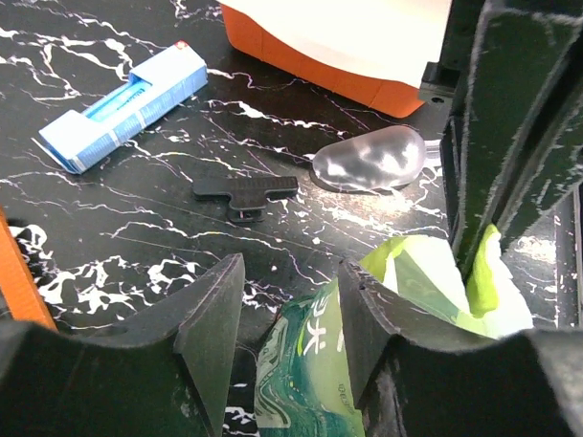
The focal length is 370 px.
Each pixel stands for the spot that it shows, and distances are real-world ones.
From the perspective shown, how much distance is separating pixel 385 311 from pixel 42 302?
11.55 inches

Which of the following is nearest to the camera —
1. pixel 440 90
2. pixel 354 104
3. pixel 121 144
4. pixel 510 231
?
pixel 510 231

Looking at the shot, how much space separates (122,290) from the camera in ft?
1.04

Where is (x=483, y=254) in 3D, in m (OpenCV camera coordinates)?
(0.070, 0.013, 0.135)

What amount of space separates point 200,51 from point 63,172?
193 millimetres

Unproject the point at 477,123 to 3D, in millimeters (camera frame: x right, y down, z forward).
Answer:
(57, -29, 113)

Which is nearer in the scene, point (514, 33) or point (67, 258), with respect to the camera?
point (514, 33)

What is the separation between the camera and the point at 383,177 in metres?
0.38

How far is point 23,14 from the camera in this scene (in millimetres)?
392

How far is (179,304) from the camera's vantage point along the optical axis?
0.09m

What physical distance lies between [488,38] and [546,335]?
8.7cm

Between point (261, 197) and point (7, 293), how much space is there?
0.21 meters

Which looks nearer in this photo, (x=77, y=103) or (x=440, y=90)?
(x=440, y=90)

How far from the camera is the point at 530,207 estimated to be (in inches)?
5.11

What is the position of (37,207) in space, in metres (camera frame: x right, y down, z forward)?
(-0.225, -0.010, 0.329)

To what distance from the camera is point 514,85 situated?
0.10m

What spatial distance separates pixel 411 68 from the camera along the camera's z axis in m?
0.30

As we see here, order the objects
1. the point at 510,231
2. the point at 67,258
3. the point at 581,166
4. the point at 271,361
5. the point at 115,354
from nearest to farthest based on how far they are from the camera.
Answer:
the point at 115,354
the point at 581,166
the point at 510,231
the point at 271,361
the point at 67,258

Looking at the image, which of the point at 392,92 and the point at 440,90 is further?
the point at 392,92

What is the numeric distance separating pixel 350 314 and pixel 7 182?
1.154 ft

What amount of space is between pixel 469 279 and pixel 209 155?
0.29 meters

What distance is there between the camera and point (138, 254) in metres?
0.33

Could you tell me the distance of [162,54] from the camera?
36.3 cm
